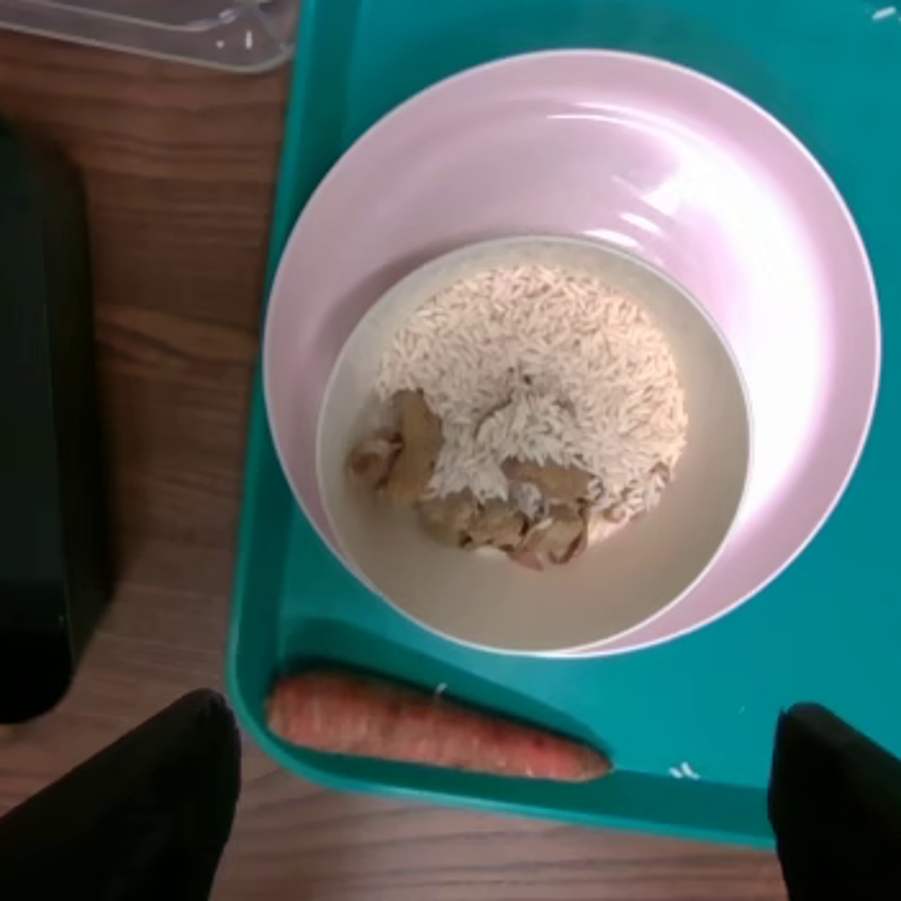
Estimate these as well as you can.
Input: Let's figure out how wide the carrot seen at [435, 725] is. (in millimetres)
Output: 25 millimetres
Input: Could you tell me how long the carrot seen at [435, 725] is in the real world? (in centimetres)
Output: 12.0 centimetres
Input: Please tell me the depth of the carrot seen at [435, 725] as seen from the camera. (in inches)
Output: 11.3 inches
